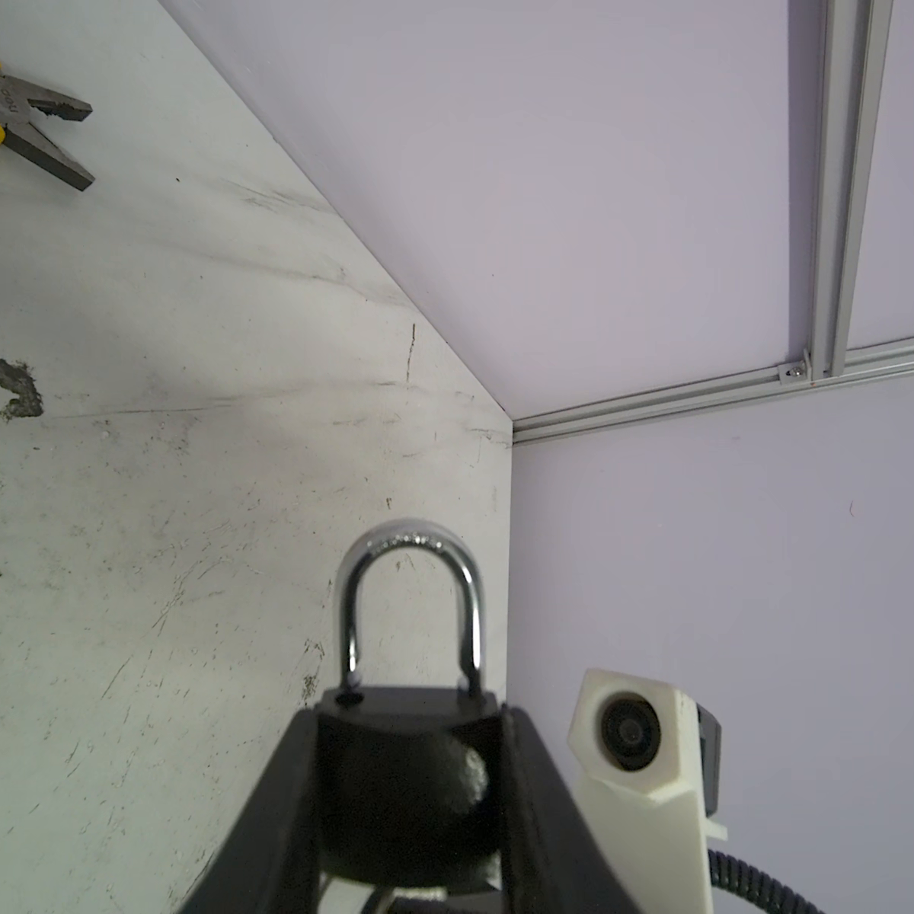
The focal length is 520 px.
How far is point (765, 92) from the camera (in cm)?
38.0
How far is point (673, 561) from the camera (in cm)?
64.9
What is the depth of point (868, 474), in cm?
57.1
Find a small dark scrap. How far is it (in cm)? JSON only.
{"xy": [11, 375], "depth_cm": 24.3}
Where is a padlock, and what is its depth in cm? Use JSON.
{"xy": [407, 759], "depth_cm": 8.3}
